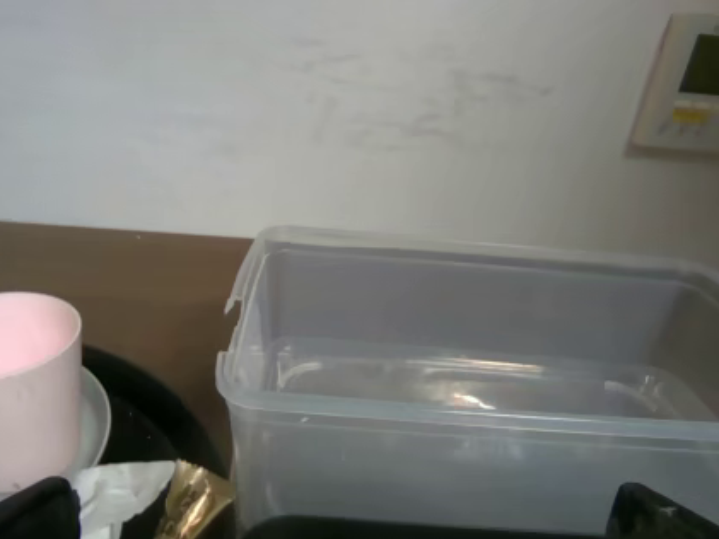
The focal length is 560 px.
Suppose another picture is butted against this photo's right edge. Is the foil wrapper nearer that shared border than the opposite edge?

no

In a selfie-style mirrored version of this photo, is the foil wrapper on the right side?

yes

